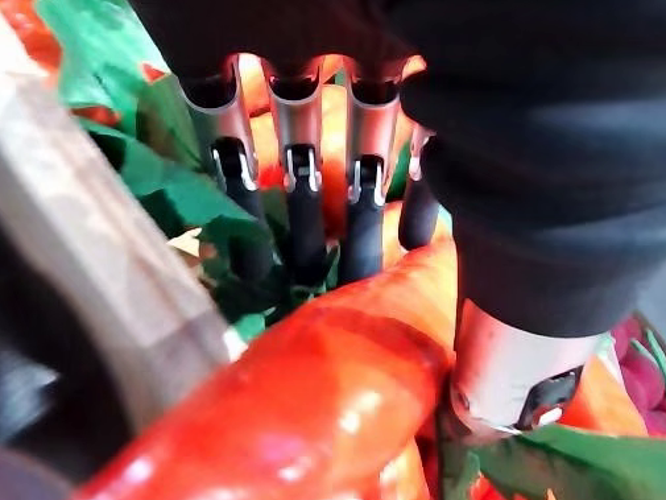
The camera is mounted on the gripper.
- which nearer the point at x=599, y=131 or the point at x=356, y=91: The point at x=599, y=131
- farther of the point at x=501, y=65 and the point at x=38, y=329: The point at x=38, y=329
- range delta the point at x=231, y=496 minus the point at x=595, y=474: -21 millimetres
